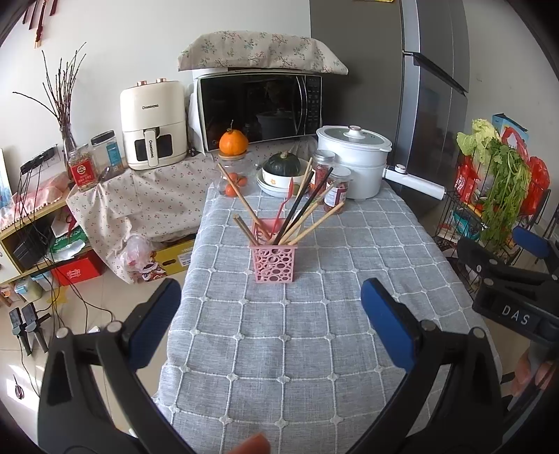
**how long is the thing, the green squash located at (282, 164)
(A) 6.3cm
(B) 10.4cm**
B

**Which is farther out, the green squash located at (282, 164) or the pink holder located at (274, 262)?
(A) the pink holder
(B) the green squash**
B

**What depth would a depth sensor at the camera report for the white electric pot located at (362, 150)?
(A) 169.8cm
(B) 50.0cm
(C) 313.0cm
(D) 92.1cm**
B

